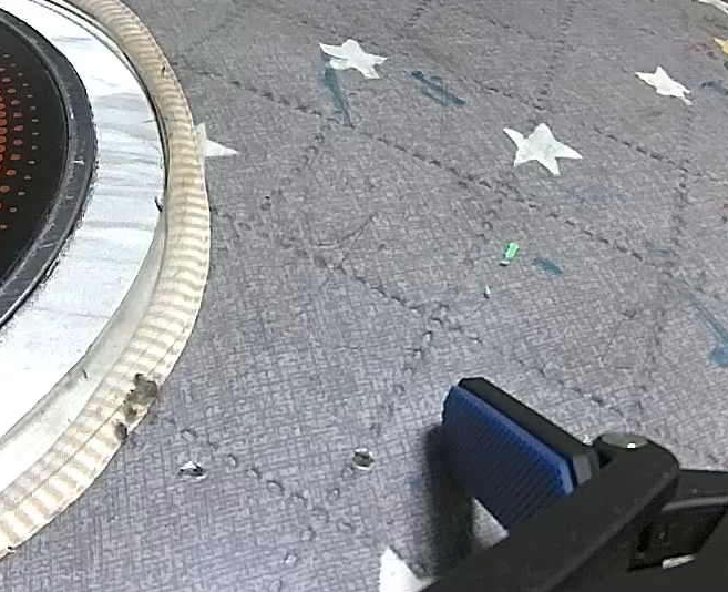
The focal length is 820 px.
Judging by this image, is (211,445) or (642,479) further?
(211,445)

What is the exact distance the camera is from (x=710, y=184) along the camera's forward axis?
25.1 cm

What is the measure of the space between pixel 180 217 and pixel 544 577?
14.7 cm

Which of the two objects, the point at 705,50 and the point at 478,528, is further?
the point at 705,50

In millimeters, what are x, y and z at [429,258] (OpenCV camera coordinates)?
(16, -9, 200)

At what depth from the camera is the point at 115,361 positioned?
16.1 centimetres

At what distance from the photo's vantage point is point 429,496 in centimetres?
15.3

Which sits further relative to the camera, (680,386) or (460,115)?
(460,115)

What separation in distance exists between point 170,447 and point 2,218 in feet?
0.261

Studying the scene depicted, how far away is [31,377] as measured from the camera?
15.6cm

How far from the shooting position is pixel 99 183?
8.03 inches

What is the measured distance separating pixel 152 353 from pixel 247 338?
21 millimetres

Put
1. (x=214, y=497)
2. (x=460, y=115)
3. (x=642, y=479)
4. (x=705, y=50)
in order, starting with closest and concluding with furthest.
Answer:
(x=642, y=479) < (x=214, y=497) < (x=460, y=115) < (x=705, y=50)

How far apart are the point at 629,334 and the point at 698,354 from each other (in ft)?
0.065

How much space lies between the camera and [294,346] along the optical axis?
6.82 inches

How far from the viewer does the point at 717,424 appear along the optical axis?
7.00 inches

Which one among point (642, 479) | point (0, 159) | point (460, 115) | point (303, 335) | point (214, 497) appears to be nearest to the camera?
point (642, 479)

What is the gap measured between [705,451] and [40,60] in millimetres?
222

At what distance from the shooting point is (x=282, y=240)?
0.641 ft

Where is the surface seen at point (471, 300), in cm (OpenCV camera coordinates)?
(2.5, 0.1, 19.2)

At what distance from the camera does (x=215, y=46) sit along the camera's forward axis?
0.837 feet

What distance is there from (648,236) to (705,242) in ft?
0.065

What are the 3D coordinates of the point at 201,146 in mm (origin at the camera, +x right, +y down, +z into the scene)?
(-44, -40, 216)
